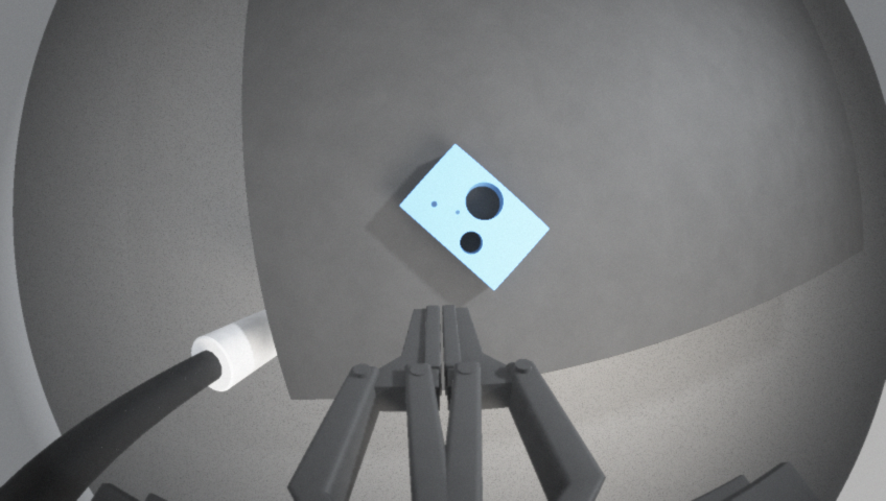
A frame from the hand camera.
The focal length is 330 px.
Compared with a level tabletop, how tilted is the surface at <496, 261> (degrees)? 0°
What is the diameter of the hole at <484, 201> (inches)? 1.6 inches
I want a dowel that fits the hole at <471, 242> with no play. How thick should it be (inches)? 1.0 inches
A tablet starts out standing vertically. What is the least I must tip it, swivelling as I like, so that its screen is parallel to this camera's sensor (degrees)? 86°
